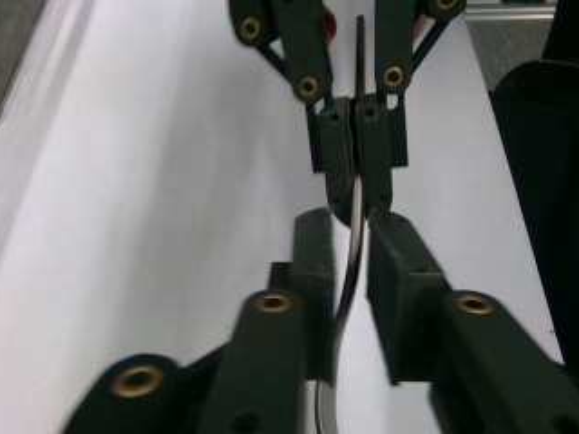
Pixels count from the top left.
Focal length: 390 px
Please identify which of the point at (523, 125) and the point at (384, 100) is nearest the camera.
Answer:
The point at (384, 100).
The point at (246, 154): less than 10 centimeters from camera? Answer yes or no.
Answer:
No.
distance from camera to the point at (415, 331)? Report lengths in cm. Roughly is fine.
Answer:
7 centimeters.
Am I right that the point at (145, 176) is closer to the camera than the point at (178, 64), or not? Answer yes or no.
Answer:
Yes.
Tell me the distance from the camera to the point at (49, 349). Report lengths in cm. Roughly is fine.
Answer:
17 centimeters.
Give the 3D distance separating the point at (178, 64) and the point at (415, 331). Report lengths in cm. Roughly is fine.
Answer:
21 centimeters.
